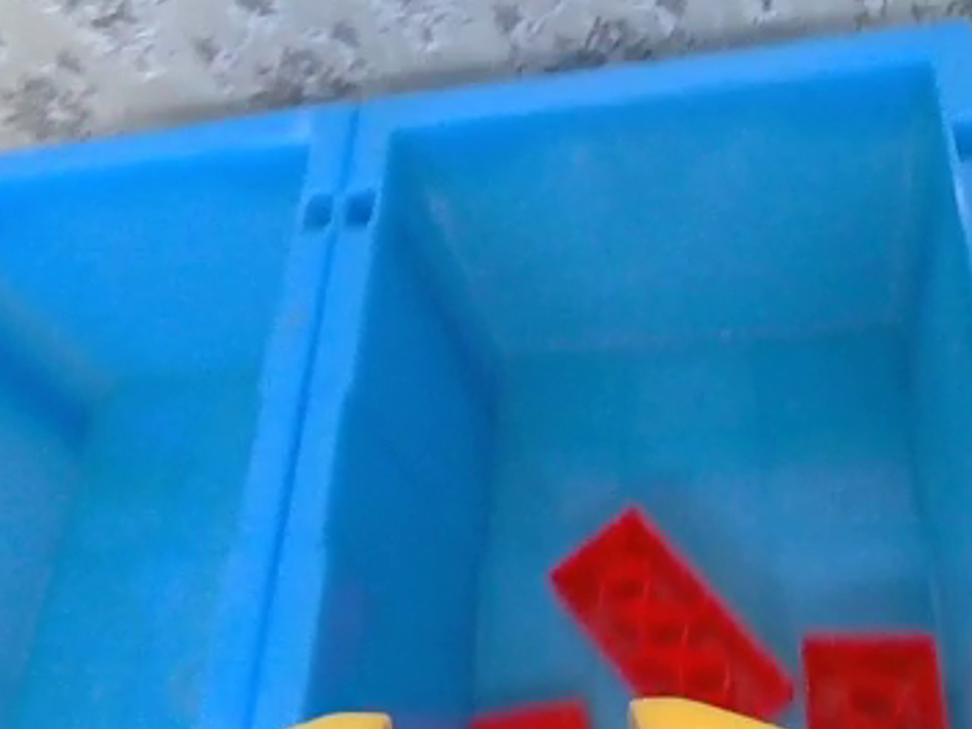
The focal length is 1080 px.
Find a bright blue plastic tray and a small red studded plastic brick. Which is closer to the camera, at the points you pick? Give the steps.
Bright blue plastic tray: at (186, 443), depth ≈ 37.5 cm
Small red studded plastic brick: at (675, 644), depth ≈ 27.8 cm
Depths: 27.8 < 37.5
Answer: small red studded plastic brick
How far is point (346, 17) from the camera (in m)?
0.375
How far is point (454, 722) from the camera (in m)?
0.284
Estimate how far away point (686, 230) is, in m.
0.303
